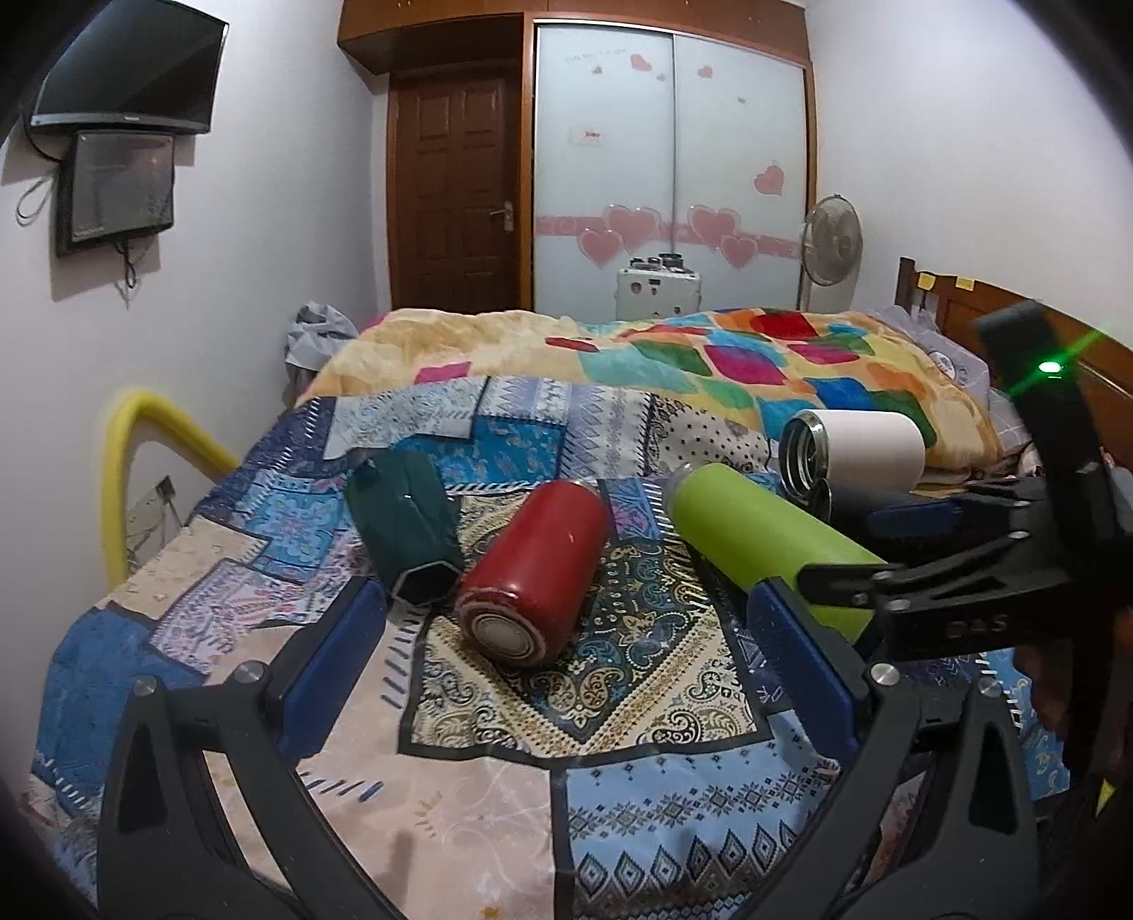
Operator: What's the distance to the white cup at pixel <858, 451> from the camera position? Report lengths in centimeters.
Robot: about 30.0 centimeters
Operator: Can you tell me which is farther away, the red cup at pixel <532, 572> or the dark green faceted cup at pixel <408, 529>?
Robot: the dark green faceted cup
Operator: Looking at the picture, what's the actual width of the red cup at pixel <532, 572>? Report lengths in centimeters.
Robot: about 5.8 centimeters
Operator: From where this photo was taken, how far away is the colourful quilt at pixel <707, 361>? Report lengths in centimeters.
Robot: about 78.3 centimeters
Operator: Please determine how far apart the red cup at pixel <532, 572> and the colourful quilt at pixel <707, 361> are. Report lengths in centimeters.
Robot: about 68.6 centimeters
